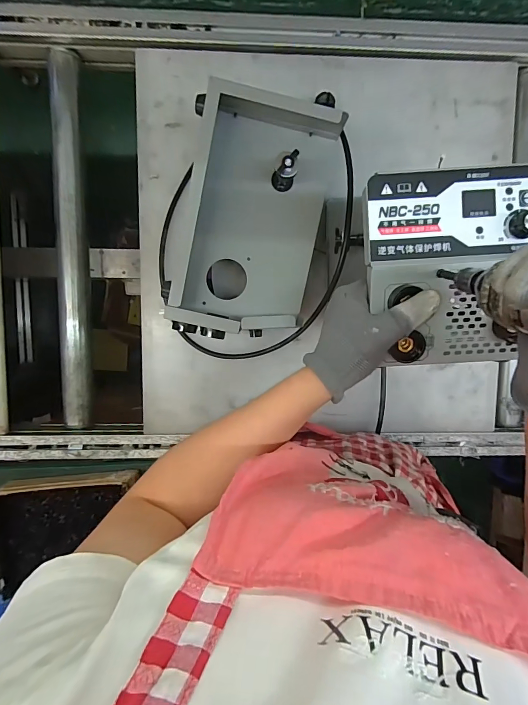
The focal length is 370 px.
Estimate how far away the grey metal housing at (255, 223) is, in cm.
47.3
